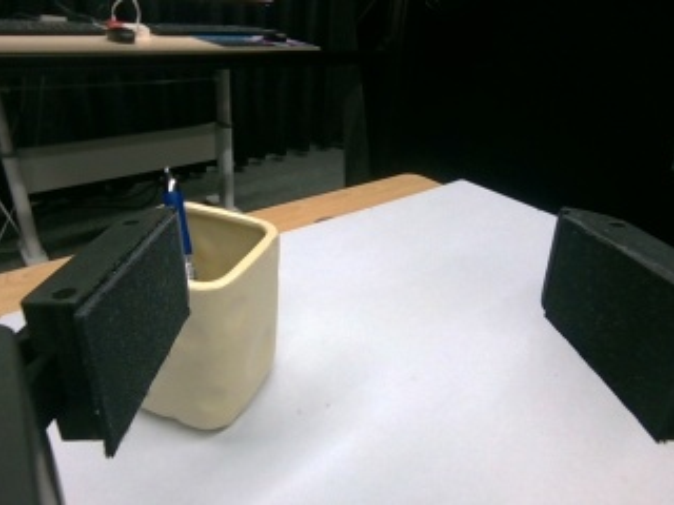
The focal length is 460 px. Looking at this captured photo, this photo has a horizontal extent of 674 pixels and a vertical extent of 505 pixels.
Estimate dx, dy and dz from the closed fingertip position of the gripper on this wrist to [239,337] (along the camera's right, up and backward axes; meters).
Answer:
(-0.061, -0.043, -0.131)

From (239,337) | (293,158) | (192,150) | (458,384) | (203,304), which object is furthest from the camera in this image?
(293,158)

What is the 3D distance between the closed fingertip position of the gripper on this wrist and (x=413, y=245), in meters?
0.402

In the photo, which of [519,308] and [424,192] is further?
[424,192]

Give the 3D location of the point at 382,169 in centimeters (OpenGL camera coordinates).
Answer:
(15.7, 28.9, -159.1)

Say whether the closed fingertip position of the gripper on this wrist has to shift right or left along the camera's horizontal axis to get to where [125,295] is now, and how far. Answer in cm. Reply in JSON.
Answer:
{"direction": "left", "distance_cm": 4.3}

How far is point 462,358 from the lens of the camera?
34.9 centimetres

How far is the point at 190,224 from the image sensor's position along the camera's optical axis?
0.959ft

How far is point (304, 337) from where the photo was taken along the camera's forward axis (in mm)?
356

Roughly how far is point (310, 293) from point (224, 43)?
1.143 metres

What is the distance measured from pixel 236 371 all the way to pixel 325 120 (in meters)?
2.631

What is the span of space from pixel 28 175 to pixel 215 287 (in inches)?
62.73

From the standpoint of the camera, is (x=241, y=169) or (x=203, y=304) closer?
(x=203, y=304)

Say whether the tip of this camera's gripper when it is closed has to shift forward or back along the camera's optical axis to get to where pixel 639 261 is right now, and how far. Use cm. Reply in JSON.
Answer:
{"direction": "back", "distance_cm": 3.1}

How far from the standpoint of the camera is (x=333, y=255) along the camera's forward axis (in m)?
0.470

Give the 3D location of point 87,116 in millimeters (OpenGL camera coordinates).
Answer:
(-1012, 551, -1836)

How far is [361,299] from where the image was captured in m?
0.407

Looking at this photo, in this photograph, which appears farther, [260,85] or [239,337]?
[260,85]

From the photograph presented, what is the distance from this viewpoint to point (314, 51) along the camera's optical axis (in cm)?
135.3

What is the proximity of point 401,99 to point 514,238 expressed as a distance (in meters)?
1.070

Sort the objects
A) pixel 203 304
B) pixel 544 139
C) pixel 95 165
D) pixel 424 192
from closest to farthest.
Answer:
pixel 203 304 → pixel 424 192 → pixel 544 139 → pixel 95 165

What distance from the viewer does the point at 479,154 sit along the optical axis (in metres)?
1.341

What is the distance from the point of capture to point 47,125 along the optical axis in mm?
1746

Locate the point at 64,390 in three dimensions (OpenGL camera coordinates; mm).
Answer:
(-40, -20, -66)

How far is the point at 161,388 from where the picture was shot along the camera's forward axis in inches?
10.08

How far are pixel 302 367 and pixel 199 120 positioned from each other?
204.9cm

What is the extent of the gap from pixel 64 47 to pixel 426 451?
3.821ft
